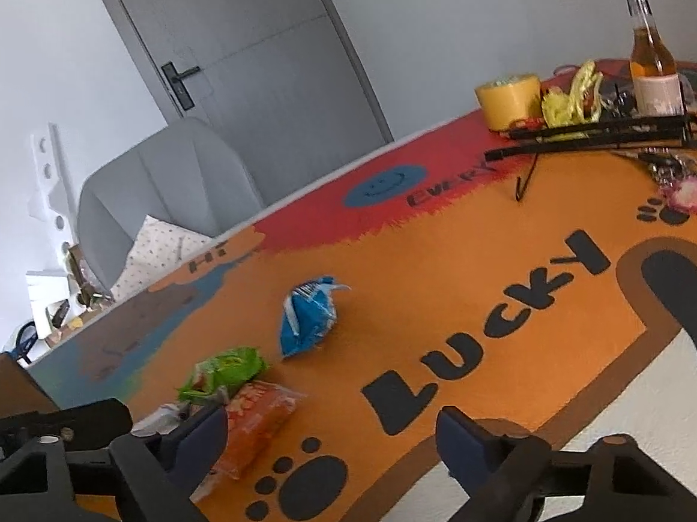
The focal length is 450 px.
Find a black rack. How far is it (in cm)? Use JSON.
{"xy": [603, 129], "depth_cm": 32.5}
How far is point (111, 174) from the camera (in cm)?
99.8
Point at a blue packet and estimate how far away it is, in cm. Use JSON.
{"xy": [309, 317], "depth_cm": 26.0}
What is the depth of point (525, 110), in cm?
40.6
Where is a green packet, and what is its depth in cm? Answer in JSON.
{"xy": [226, 367], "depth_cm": 25.2}
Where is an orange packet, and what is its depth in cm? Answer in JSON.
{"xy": [255, 423], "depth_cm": 21.2}
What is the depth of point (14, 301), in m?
1.722
